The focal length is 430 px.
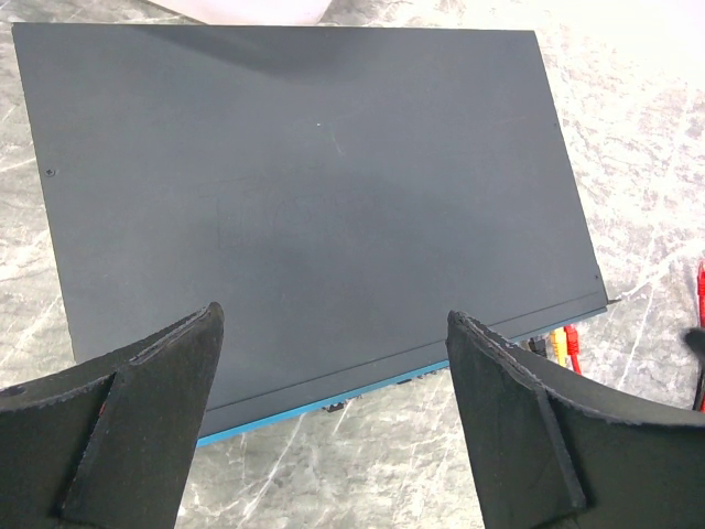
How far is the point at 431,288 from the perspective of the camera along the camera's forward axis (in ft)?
1.15

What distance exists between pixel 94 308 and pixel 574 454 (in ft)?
0.92

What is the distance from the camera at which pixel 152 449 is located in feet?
0.32

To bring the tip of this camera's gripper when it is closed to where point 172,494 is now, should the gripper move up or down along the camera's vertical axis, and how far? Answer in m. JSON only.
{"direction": "down", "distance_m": 0.041}

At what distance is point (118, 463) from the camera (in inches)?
3.34

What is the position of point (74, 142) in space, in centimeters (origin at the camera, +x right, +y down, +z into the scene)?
(-17.8, -8.0, 27.5)

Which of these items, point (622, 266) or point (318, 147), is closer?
point (318, 147)

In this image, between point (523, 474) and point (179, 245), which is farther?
point (179, 245)

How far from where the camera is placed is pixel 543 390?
80 mm

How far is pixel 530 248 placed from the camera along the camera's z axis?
39.1cm

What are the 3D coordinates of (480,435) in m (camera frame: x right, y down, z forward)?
(0.034, 0.044, 0.111)

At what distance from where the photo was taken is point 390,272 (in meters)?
0.34

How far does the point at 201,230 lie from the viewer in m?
0.29

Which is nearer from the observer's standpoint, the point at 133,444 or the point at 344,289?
the point at 133,444

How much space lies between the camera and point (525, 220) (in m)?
0.39

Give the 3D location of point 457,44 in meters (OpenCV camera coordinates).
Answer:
(0.099, -0.206, 0.396)

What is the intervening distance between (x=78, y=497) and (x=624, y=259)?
555 mm

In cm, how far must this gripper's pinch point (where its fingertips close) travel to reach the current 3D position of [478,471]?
6.5

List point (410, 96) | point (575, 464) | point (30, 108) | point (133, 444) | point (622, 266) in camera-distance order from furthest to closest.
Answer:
point (622, 266)
point (410, 96)
point (30, 108)
point (133, 444)
point (575, 464)

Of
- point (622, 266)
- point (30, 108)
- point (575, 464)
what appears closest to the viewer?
point (575, 464)

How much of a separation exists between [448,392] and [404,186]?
189mm

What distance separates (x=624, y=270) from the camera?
1.606 feet

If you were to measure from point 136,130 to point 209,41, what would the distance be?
0.09 metres

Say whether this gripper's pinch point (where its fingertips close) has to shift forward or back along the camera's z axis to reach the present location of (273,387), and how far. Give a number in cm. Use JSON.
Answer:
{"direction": "forward", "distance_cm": 14.8}

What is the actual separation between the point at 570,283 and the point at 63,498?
41.8 cm

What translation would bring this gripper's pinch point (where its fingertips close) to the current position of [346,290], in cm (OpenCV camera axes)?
(0.2, 0.0, 17.6)

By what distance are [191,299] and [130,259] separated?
4.6 cm
